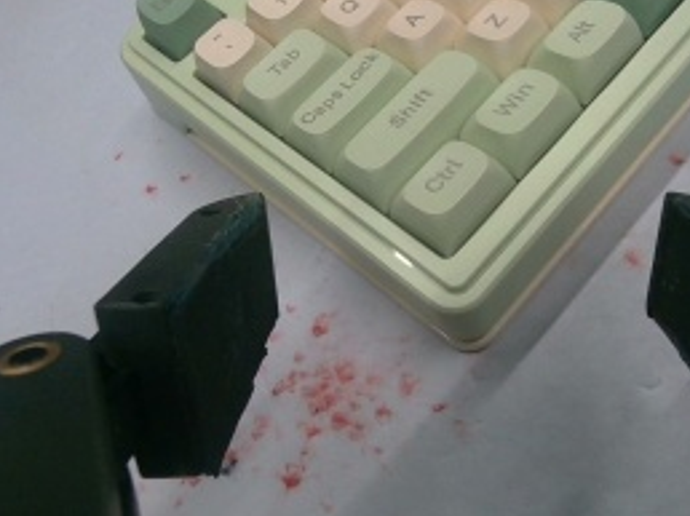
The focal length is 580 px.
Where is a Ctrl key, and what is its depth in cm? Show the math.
Position in the image: (447, 199)
Edges: (416, 235), (487, 155)
Size in the image = √((487 − 416)² + (235 − 155)²) = 107 px
Actual size ≈ 2.2 cm
Depth = focal length × actual size / size in the image = 580 × 2.2 / 107 = 11.9 cm
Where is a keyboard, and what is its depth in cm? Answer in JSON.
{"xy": [442, 92], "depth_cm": 12.9}
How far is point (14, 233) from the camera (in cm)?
18.9
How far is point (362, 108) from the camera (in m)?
0.134
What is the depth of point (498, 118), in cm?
12.3
